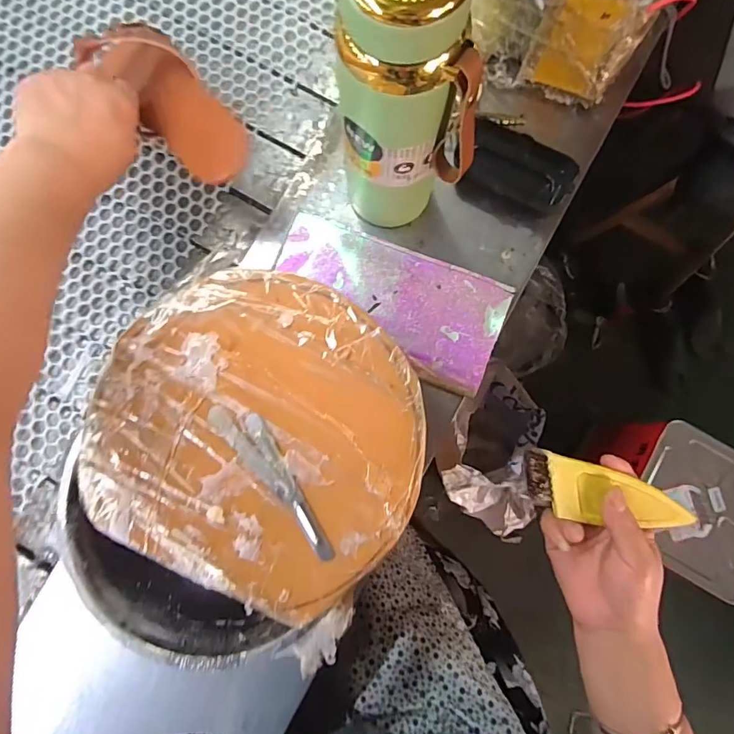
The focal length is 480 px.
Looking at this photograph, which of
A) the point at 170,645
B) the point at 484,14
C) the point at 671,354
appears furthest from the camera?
the point at 671,354

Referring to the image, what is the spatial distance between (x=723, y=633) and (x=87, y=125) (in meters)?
1.54

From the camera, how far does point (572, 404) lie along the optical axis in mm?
1208

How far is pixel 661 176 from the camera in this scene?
1.01m

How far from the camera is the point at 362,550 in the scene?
34.1 cm

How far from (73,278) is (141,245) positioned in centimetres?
7.4

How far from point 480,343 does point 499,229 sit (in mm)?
124

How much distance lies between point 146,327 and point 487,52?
1.301 ft

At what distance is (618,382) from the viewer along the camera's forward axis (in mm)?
1181

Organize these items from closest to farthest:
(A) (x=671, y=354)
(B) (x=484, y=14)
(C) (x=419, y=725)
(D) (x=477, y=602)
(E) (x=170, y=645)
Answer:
(E) (x=170, y=645), (B) (x=484, y=14), (C) (x=419, y=725), (D) (x=477, y=602), (A) (x=671, y=354)

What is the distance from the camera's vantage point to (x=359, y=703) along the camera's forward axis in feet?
1.61

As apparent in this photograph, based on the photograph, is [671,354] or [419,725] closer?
[419,725]

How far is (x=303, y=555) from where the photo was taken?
0.35 m

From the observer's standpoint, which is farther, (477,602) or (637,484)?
(477,602)

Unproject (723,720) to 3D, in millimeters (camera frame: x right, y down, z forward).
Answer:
(822, 816, 1112)

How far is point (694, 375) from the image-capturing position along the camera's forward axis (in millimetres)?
1181

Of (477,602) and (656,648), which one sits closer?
(656,648)

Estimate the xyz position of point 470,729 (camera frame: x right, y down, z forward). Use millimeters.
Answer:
(100, 352, 467)

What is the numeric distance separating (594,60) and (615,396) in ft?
3.07

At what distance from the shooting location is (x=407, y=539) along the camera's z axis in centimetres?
70.2

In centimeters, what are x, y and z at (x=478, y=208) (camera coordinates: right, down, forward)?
(11.1, -15.8, 47.7)

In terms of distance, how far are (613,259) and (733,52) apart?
546mm

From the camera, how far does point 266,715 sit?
41.1 centimetres
